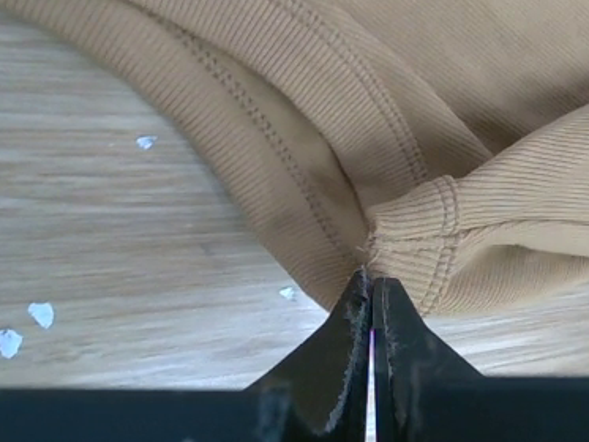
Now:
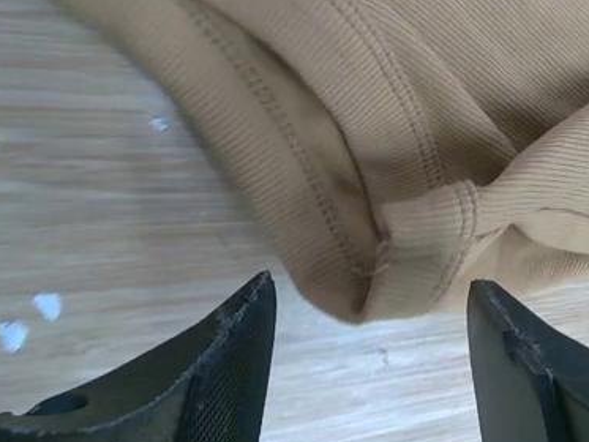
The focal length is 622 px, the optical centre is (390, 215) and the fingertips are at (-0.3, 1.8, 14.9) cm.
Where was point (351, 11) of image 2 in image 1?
[339, 43]
